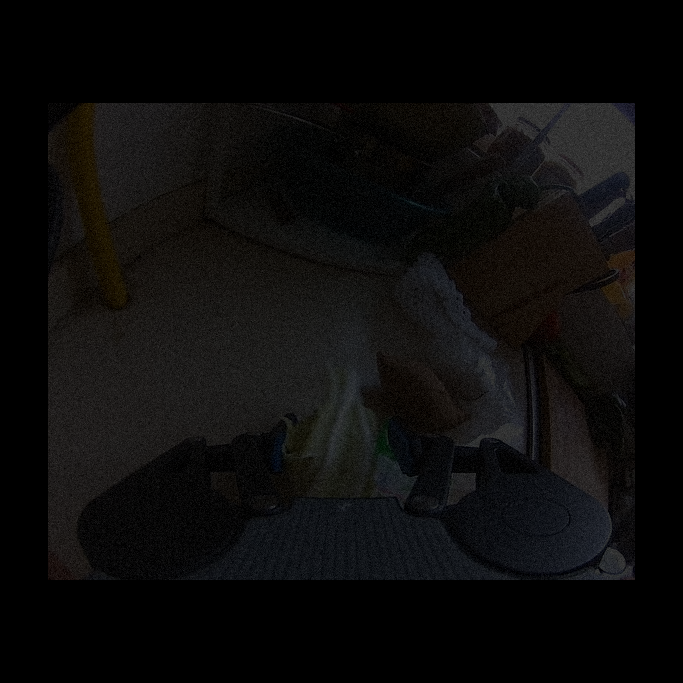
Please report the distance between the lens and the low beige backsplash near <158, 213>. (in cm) About 16.7 cm
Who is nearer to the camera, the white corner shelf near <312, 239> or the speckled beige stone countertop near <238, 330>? The speckled beige stone countertop
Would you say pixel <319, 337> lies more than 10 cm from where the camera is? Yes
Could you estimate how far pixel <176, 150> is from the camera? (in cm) About 14.2 cm
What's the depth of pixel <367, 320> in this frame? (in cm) About 24.1 cm
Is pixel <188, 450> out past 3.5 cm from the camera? Yes
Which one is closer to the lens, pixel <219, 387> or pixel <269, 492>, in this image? Pixel <269, 492>
